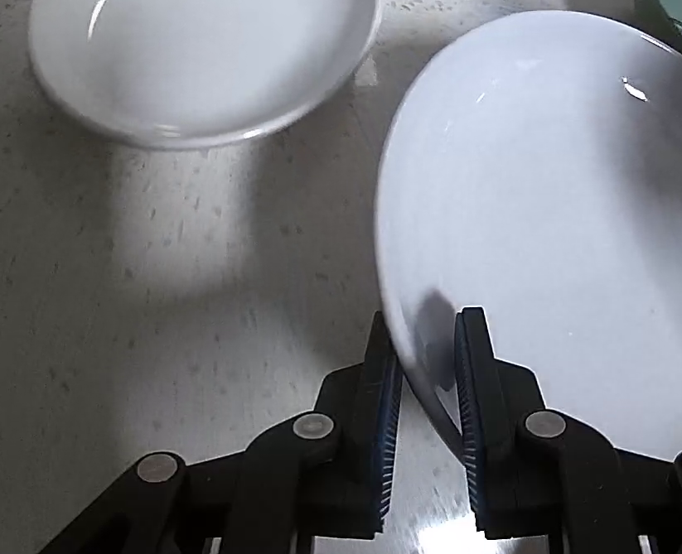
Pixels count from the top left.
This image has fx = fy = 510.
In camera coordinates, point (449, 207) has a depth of 5.2 inches.
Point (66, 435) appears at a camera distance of 5.9 inches.
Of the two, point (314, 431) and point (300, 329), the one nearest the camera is point (314, 431).
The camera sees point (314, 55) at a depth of 7.7 inches.
